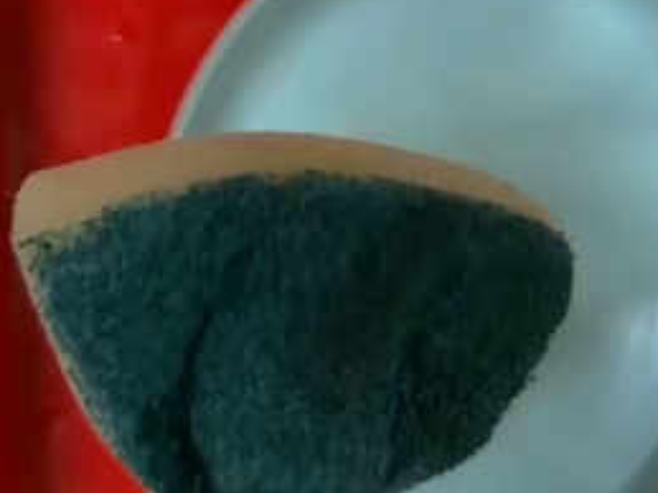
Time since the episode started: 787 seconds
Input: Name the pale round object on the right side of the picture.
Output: a white plate or shallow dish
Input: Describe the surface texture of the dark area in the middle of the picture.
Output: rough and fibrous, with creases
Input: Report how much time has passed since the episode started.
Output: 787 seconds
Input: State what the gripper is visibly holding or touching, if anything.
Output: No gripper fingers are visible, so it can't be told whether anything is being held or touched.
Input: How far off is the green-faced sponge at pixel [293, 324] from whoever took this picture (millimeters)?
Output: Roughly 77mm from the viewpoint.
